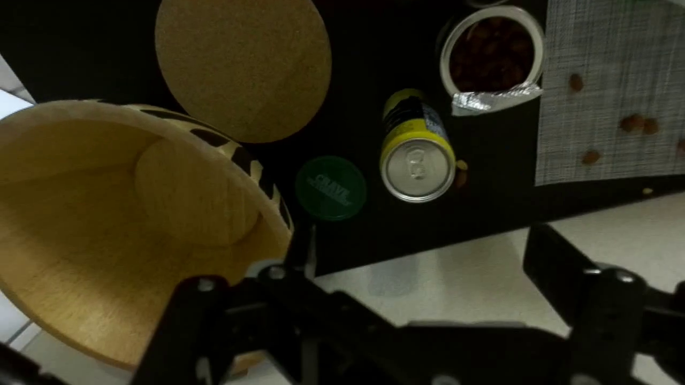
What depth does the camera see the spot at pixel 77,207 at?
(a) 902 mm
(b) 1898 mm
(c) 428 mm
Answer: (c) 428 mm
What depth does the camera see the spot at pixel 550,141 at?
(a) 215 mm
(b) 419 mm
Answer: (b) 419 mm
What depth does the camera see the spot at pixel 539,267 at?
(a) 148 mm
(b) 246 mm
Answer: (a) 148 mm
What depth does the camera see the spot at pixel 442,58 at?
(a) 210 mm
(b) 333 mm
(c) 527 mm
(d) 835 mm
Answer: (b) 333 mm
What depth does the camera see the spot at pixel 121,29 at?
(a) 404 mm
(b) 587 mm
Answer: (a) 404 mm
